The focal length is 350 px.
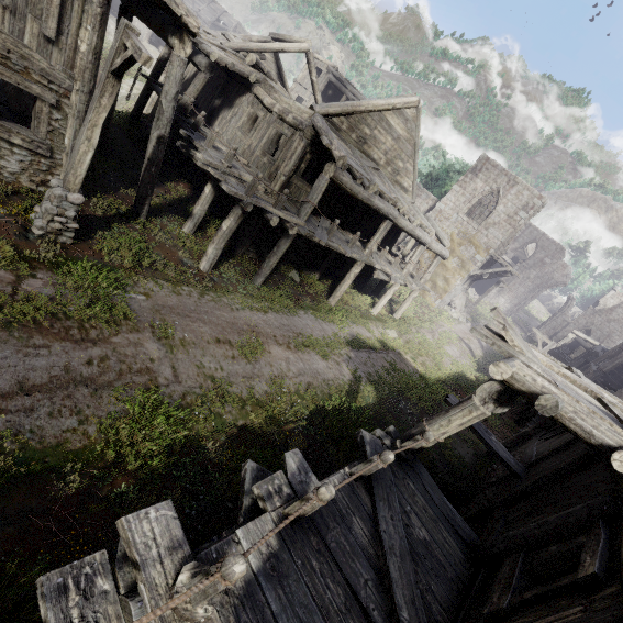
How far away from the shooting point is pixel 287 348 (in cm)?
1098

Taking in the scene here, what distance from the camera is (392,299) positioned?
2627 cm

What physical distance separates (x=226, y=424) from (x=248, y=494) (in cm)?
306

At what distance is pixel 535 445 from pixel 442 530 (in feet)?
25.0

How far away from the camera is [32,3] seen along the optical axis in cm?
731

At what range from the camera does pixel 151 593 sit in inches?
115

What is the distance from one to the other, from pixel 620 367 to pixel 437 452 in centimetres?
1741

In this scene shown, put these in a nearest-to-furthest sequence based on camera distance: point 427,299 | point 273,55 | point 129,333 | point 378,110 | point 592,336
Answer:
1. point 129,333
2. point 378,110
3. point 273,55
4. point 427,299
5. point 592,336

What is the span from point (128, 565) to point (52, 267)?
6.66m

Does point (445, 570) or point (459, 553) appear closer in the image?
point (445, 570)

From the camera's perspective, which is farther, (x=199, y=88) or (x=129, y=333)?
(x=199, y=88)

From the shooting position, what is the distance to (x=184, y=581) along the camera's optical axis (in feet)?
9.99

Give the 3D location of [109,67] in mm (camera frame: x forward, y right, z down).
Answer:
(6842, -3858, -4643)

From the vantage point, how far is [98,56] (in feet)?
27.4

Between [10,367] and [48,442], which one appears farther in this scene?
[10,367]

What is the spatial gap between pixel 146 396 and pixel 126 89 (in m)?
29.0

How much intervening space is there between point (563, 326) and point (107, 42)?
52035 mm

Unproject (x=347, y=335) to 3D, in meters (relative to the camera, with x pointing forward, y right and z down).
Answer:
(14.95, 1.55, 1.05)

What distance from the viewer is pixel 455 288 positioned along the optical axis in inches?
1174

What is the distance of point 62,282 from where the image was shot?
710 cm

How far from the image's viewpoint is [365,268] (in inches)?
814

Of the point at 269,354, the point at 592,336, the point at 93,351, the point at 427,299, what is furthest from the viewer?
the point at 592,336

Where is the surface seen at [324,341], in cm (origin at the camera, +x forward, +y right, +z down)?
(1311, 50, 113)
